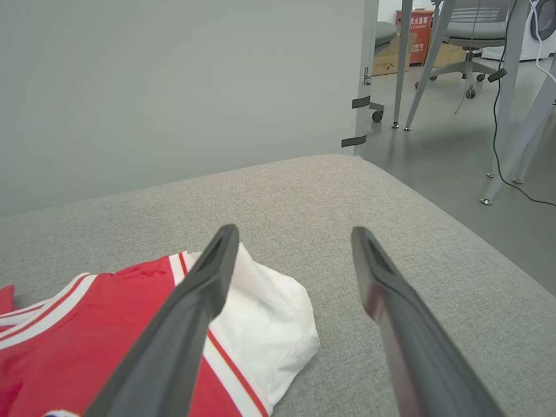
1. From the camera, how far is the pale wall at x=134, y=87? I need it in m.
From where the picture was taken, the pale wall at x=134, y=87 is about 0.538 m away.
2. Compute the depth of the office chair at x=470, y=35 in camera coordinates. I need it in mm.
The estimated depth of the office chair at x=470, y=35 from the camera is 1789 mm.
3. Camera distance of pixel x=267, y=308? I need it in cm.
Pixel x=267, y=308 appears at a camera distance of 22.5 cm.
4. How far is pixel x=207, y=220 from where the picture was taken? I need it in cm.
The camera is separated from pixel x=207, y=220 by 32.8 cm.
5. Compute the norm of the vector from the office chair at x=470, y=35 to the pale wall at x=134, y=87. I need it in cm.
From the office chair at x=470, y=35 to the pale wall at x=134, y=87 it is 218.6 cm.
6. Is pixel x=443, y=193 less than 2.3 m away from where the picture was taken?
Yes.
